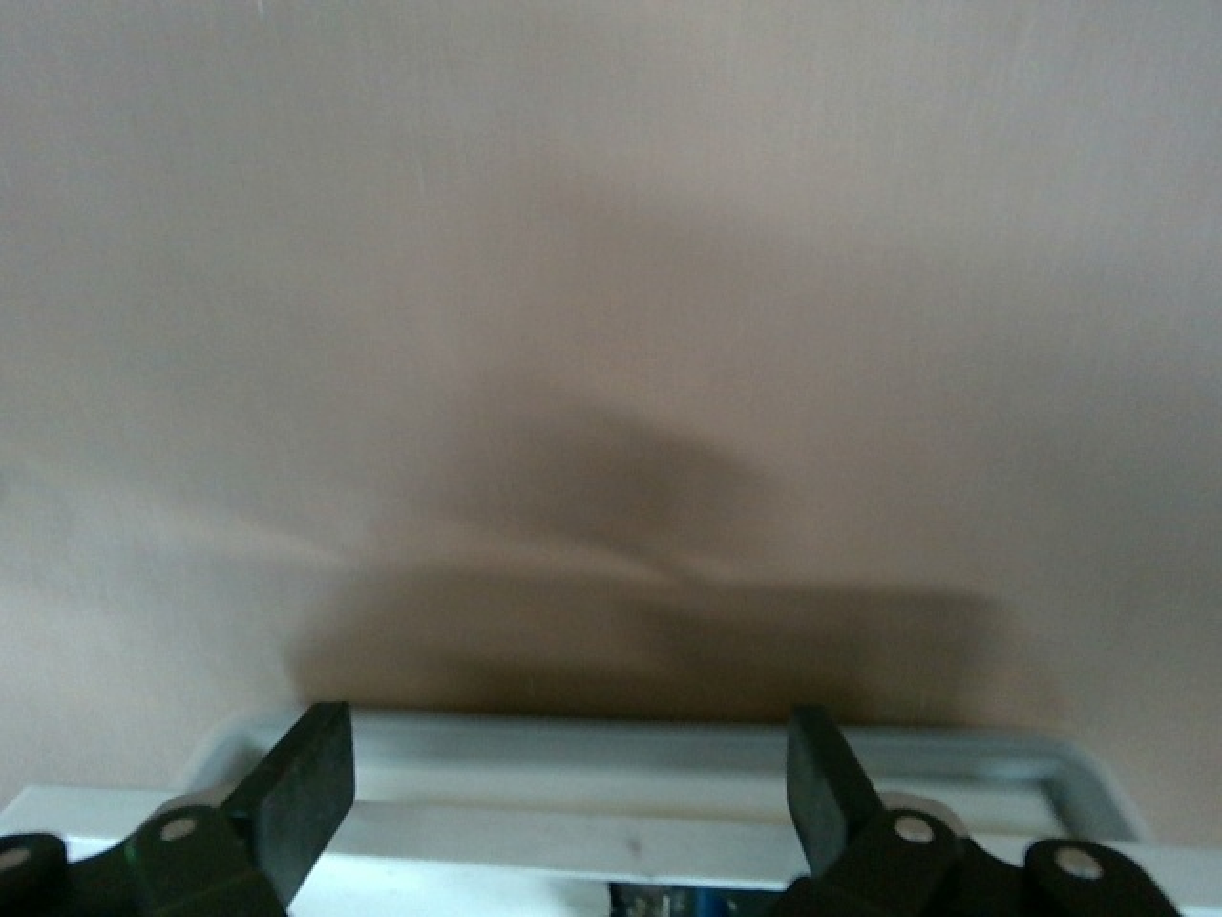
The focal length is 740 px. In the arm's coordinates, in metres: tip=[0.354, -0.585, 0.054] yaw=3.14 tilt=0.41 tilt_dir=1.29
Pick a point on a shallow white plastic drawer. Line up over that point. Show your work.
Shallow white plastic drawer: at (669, 774)
Where the gripper would land: (606, 578)
Offset right in the image ≈ 0.021 m
Offset up in the image ≈ -0.060 m
Image right, in the arm's axes = (cos(yaw), sin(yaw)) = (cos(3.14), sin(3.14)) = (-1.000, 0.002)
Image up, in the arm's axes = (-sin(yaw), cos(yaw)) = (-0.002, -1.000)
Move = offset right × image right + offset up × image up = 0.021 × (-1.000, 0.002) + (-0.060) × (-0.002, -1.000) = (-0.021, 0.060) m
Target = tip + move = (0.354, -0.585) + (-0.021, 0.060) = (0.333, -0.525) m
Distance to move = √((-0.021)² + 0.060²) = 0.064 m
Lined up before the move (within 0.02 m)? 0.064 ≥ 0.02, so no
